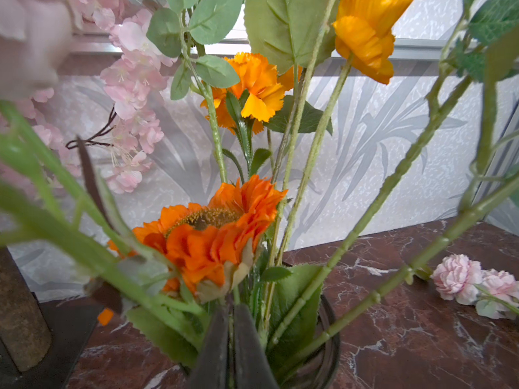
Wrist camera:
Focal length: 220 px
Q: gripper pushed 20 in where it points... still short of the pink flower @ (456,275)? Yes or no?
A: no
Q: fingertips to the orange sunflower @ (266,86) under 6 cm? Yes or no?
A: no
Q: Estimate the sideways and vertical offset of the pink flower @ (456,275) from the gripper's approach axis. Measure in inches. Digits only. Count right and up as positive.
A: 14.2, -7.2
